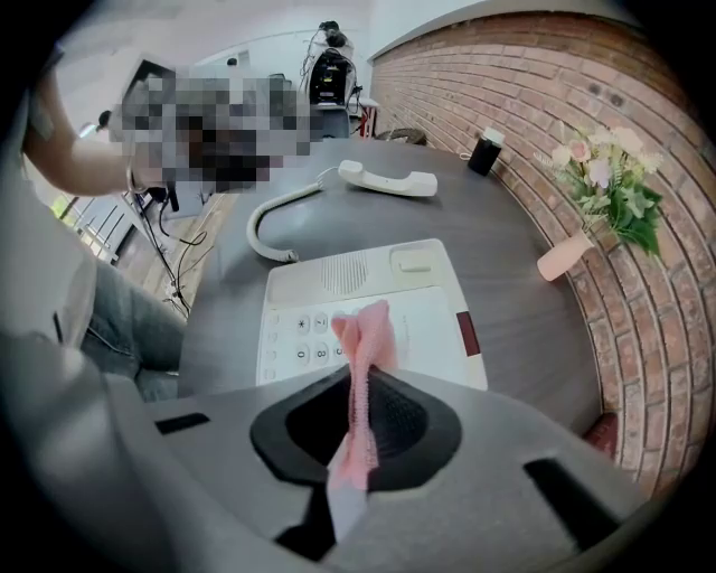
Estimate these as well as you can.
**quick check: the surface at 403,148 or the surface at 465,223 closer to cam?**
surface at 465,223

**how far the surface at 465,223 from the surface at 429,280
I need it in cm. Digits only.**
25

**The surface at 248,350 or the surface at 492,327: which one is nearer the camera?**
surface at 248,350

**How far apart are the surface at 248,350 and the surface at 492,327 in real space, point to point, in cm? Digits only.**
33

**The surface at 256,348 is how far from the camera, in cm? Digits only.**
17

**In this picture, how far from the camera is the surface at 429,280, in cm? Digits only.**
16

